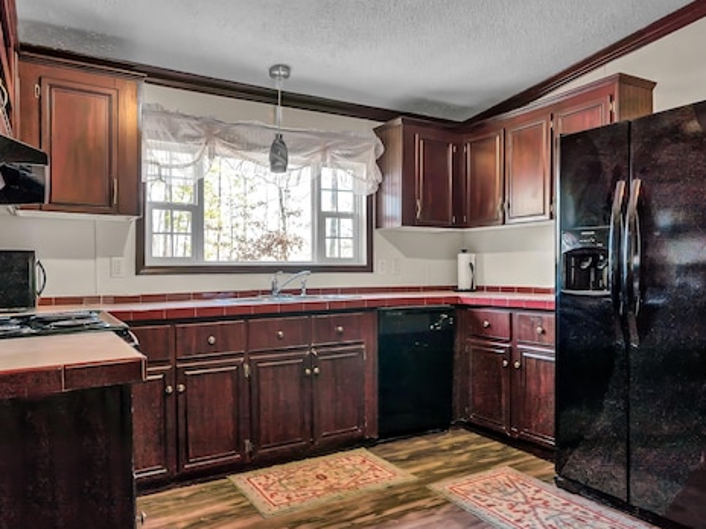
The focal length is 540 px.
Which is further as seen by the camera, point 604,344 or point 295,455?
point 295,455

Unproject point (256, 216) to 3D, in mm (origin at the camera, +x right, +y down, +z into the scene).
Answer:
(-671, -329, 3760)

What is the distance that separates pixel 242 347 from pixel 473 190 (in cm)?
214

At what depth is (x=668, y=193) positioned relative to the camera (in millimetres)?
2321

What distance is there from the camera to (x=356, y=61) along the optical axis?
3.46 meters

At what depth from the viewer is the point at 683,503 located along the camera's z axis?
224cm

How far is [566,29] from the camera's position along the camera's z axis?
130 inches

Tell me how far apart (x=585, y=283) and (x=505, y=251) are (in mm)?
1558

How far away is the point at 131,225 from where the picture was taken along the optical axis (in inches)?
128

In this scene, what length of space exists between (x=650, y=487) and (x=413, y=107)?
3.03m

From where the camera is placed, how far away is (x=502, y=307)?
3434 millimetres

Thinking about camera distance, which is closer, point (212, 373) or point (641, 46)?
point (212, 373)

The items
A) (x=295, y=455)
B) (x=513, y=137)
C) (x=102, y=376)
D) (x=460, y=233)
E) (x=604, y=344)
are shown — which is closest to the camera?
(x=102, y=376)

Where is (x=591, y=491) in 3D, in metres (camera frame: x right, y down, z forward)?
(1.14, 1.10, 2.62)

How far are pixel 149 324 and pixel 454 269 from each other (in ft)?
8.73

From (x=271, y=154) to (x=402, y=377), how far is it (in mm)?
1663

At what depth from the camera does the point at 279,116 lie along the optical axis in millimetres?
3757

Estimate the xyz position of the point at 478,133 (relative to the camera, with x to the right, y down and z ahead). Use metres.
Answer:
(0.92, -0.96, 4.07)

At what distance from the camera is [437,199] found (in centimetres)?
408

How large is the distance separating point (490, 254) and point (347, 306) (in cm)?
153

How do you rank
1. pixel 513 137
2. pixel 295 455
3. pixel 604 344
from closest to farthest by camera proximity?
1. pixel 604 344
2. pixel 295 455
3. pixel 513 137

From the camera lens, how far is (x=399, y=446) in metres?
3.43

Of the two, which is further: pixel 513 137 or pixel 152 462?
pixel 513 137
